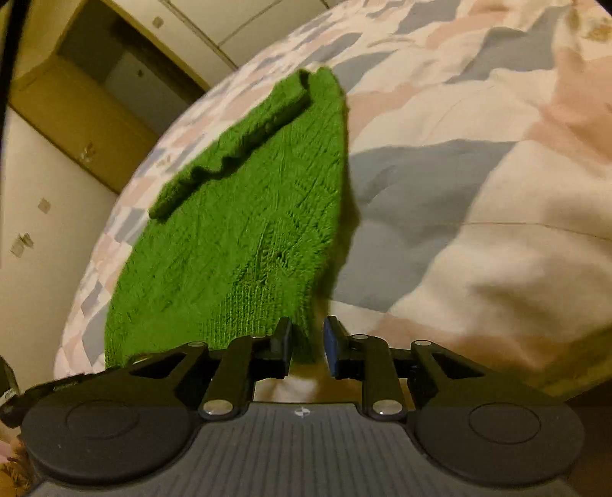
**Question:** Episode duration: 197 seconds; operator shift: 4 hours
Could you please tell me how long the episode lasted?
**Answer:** 197 seconds

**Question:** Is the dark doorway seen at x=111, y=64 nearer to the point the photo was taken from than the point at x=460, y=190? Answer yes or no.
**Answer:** no

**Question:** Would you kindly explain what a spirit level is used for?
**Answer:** A spirit level is used to check whether a surface is perfectly horizontal or vertical.

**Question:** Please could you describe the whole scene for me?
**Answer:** A green knitted garment is spread out on a bed with a cover patterned in grey, cream and peach shapes. A black two-fingered gripper reaches in from the bottom of the view. The room behind looks tilted, with pale walls and a dark opening near a light brown panel.

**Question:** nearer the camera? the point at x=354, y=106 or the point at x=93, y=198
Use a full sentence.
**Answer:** Between the point at x=354, y=106 and the point at x=93, y=198, the one more in the foreground is the point at x=354, y=106.

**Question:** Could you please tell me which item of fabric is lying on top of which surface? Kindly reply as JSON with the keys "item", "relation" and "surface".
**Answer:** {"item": "green knitted garment", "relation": "on", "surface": "bed with a patterned cover"}

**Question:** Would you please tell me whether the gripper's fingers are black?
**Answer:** Yes, they are black.

